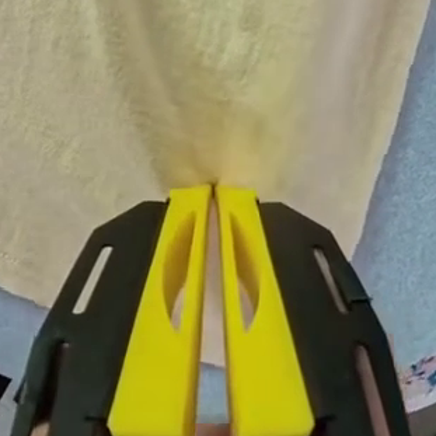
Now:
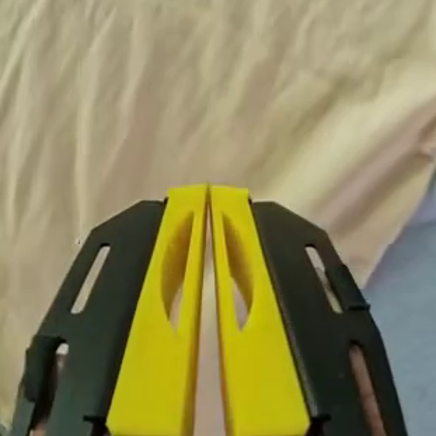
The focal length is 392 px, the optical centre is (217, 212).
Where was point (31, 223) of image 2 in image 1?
out of view
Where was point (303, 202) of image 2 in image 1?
out of view
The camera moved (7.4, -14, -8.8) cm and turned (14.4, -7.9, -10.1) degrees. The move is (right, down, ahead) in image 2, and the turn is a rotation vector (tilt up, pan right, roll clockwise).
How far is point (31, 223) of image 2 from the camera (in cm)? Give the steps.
Match in image 1: out of view, so can't triangulate
Depth ≈ 28.3 cm
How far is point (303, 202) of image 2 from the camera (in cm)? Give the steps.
Match in image 1: out of view, so can't triangulate
Depth ≈ 23.4 cm
